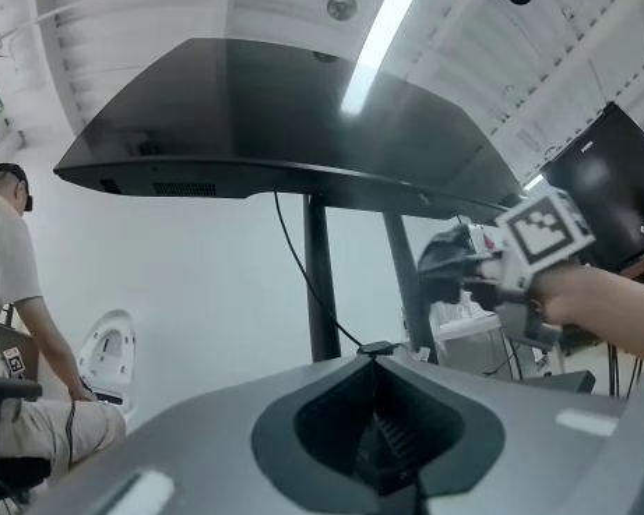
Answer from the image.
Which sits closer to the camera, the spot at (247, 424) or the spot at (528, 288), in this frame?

the spot at (247, 424)

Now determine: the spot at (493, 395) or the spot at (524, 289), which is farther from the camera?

the spot at (524, 289)

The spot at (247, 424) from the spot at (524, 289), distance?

29.3 cm

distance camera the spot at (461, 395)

5.7 cm

